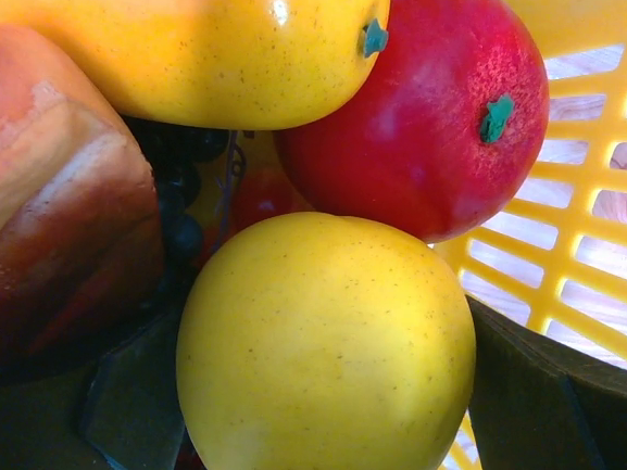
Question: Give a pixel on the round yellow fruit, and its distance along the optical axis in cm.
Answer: (324,350), 8.4 centimeters

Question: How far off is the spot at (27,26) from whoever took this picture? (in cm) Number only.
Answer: 6.8

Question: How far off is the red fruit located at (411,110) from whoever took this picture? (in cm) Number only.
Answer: 9.6

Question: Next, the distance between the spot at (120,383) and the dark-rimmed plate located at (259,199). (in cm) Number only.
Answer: Dark-rimmed plate not visible

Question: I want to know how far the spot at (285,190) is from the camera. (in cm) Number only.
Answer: 15.0

